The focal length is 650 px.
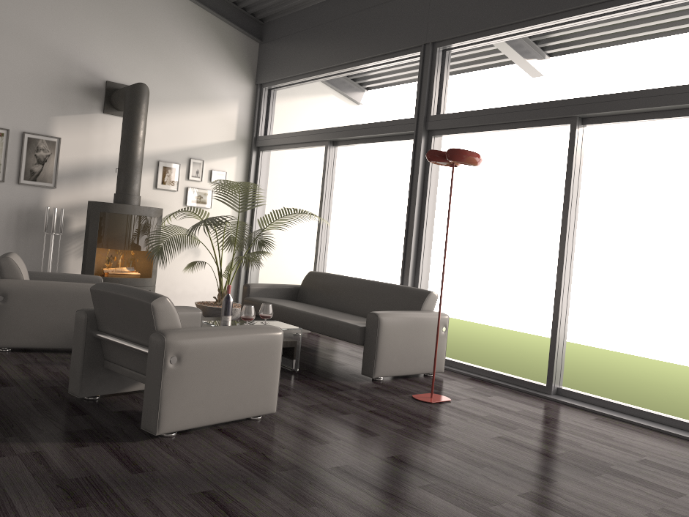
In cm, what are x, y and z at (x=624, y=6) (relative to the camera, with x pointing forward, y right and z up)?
(482, 209, 189)

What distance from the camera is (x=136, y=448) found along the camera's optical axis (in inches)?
123

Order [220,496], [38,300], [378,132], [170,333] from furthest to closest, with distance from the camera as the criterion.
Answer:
[378,132] > [38,300] > [170,333] > [220,496]

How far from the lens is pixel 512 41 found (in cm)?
711

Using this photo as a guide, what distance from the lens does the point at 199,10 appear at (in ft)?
26.9

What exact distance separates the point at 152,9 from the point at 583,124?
5390 millimetres

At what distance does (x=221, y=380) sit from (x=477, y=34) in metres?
4.04

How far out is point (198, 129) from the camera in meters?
8.32

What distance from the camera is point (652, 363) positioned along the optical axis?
295 inches

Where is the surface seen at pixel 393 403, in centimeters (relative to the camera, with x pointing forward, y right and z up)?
(450, 34, -99)

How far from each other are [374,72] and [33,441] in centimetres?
733

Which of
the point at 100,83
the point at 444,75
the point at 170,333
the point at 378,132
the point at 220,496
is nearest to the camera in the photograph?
the point at 220,496

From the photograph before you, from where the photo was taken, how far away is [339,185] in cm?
985

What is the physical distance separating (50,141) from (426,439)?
5625 mm

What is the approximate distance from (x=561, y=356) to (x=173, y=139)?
5.36m

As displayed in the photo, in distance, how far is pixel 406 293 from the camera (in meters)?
5.78

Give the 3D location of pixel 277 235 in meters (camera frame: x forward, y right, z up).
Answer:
(9.23, -0.95, 0.33)

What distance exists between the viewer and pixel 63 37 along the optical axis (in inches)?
283

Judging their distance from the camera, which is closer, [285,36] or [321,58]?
[321,58]

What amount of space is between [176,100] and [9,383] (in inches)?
193

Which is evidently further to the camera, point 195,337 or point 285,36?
point 285,36

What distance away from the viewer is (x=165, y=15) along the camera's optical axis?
25.9 feet

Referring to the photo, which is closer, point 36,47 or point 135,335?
point 135,335
